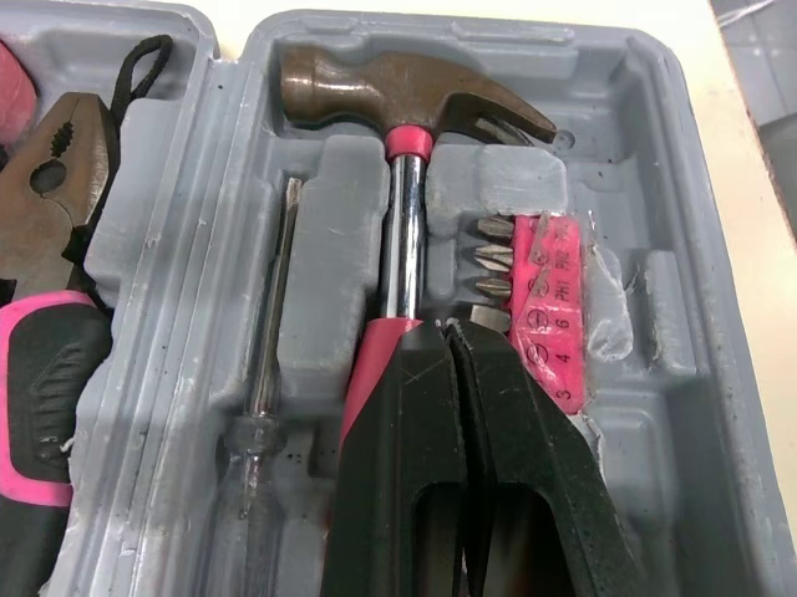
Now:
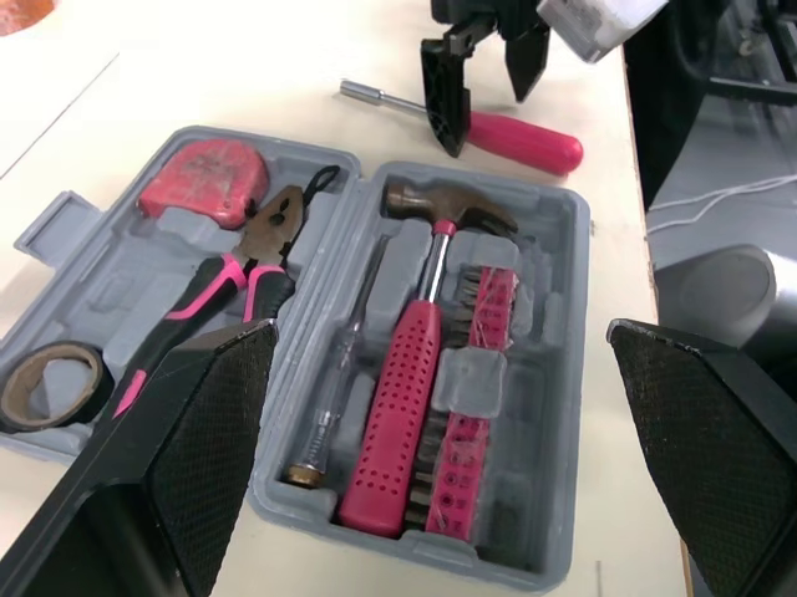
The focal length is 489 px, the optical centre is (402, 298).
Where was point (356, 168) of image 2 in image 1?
[207, 37]
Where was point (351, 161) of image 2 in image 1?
[194, 22]
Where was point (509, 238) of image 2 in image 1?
[541, 147]
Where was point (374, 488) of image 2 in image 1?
out of view
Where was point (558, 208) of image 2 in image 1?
[615, 68]
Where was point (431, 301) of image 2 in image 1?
[412, 314]
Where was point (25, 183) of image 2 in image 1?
out of view
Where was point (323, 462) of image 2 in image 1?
out of view
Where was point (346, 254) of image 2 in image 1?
[213, 236]
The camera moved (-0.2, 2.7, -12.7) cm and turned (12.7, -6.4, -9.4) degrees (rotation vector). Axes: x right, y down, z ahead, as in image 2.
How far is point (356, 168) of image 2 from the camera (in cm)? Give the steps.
Same point in image 1: (207, 37)
Lens distortion: small
Without the rotation = (207, 37) rotated by (-12.7, 6.4, 9.4) degrees = (313, 149)
Disparity in x = 313 - 356 = -43 px
Pixels from centre = 313 - 402 = -89 px
Depth = (focal length · move right - pixels from centre · move ahead) / disparity = (489 · (-0.2) - (-89) · (-12.7)) / (-43) = (-97.8 - 1130.3) / (-43) = -1228.1 / (-43) = 28.6 cm
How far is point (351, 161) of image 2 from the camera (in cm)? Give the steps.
Same point in image 1: (194, 22)
Lens distortion: small
Without the rotation = (194, 22) rotated by (-12.7, 6.4, 9.4) degrees = (305, 136)
Disparity in x = 305 - 351 = -46 px
Pixels from centre = 305 - 402 = -97 px
Depth = (focal length · move right - pixels from centre · move ahead) / disparity = (489 · (-0.2) - (-97) · (-12.7)) / (-46) = (-97.8 - 1231.9) / (-46) = -1329.7 / (-46) = 28.9 cm
